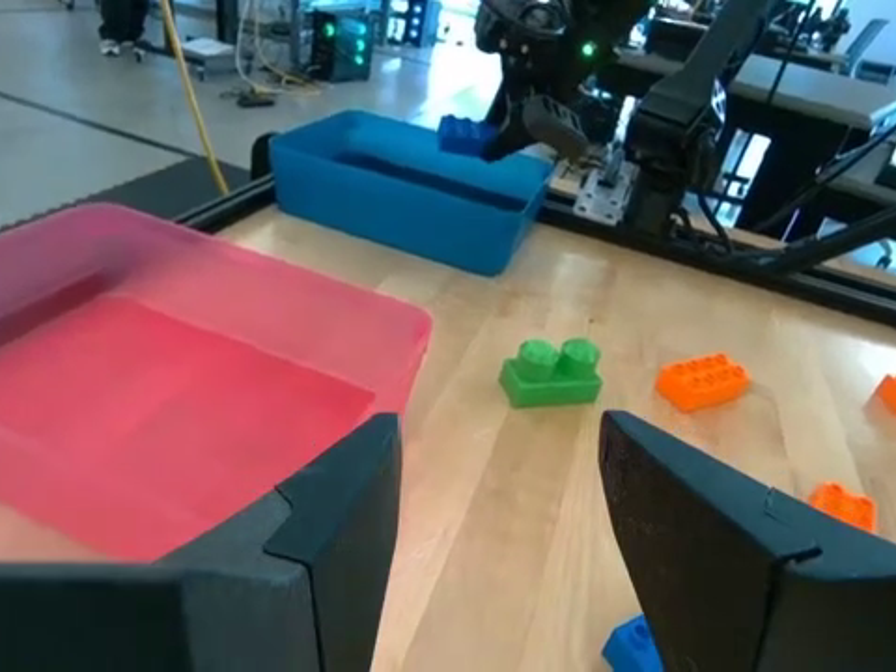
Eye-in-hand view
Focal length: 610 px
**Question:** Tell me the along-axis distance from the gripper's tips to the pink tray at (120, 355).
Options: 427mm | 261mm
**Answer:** 261mm

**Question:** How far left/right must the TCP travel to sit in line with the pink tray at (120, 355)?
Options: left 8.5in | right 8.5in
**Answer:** left 8.5in

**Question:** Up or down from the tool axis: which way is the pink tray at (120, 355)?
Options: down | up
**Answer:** down

